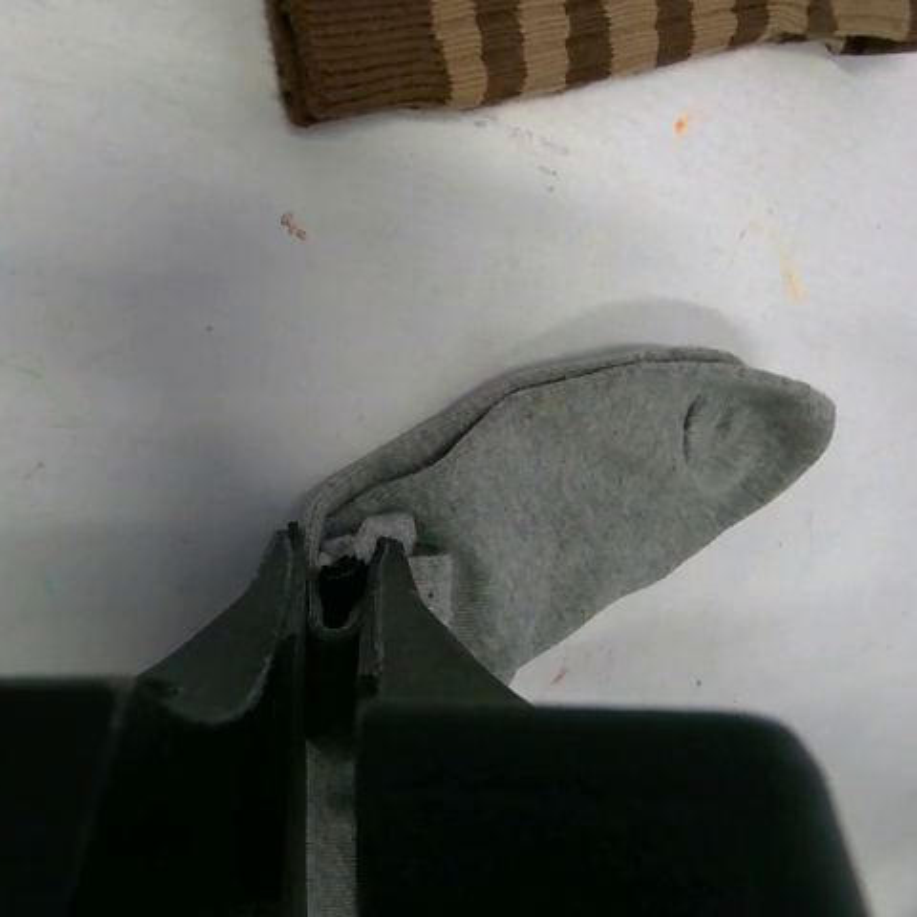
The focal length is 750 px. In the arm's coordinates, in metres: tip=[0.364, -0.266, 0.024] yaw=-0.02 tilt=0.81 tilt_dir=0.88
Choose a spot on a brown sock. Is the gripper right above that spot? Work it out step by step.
Brown sock: pixel (350, 56)
Where the gripper would land: (323, 535)
Error right in the picture ≈ -0.002 m
Error up in the picture ≈ 0.089 m
Picture right, in the arm's axes = (cos(yaw), sin(yaw)) = (cos(-0.02), sin(-0.02)) = (1.000, -0.020)
Picture up, in the arm's axes = (-sin(yaw), cos(yaw)) = (0.020, 1.000)
Move = error right × picture right + error up × picture up = -0.002 × (1.000, -0.020) + 0.089 × (0.020, 1.000) = (0.000, 0.089) m
New position = tip + move = (0.364, -0.266) + (0.000, 0.089) = (0.364, -0.177) m
Distance to move = √(0.000² + 0.089²) = 0.089 m
Lined up (within 0.02 m)? 0.089 ≥ 0.02, so no
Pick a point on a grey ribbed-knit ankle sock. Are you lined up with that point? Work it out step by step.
Grey ribbed-knit ankle sock: pixel (562, 488)
Where the gripper would land: (323, 535)
Error right in the picture ≈ 0.063 m
Error up in the picture ≈ 0.002 m
Picture right, in the arm's axes = (cos(yaw), sin(yaw)) = (cos(-0.02), sin(-0.02)) = (1.000, -0.020)
Picture up, in the arm's axes = (-sin(yaw), cos(yaw)) = (0.020, 1.000)
Move = error right × picture right + error up × picture up = 0.063 × (1.000, -0.020) + 0.002 × (0.020, 1.000) = (0.063, 0.001) m
New position = tip + move = (0.364, -0.266) + (0.063, 0.001) = (0.427, -0.265) m
Distance to move = √(0.063² + 0.001²) = 0.063 m
Lined up (within 0.02 m)? 0.063 ≥ 0.02, so no
